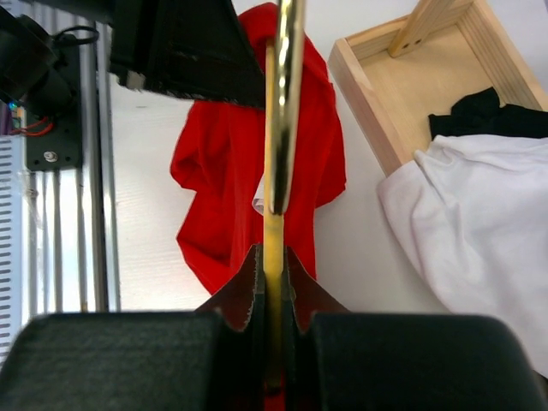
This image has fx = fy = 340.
At what distance from the camera does the spot at pixel (294, 262) appear?
[A] 6.6 centimetres [B] 20.9 centimetres [C] 11.8 centimetres
Answer:
C
What depth would a depth sensor at the camera report for the spot at pixel (529, 224)?
[A] 22.7 centimetres [B] 13.0 centimetres [C] 39.8 centimetres [D] 69.8 centimetres
Answer:
C
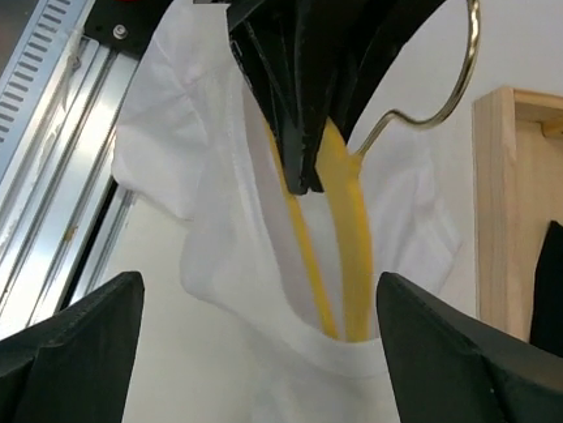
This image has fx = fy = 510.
At what distance from the camera does the spot at pixel (498, 94) appear?
[A] 37.7 centimetres [B] 57.1 centimetres [C] 24.9 centimetres
Answer:
B
What depth would a depth sensor at the camera report for the spot at pixel (33, 277)?
[A] 26.1 centimetres [B] 8.7 centimetres [C] 45.2 centimetres [D] 15.0 centimetres
Answer:
C
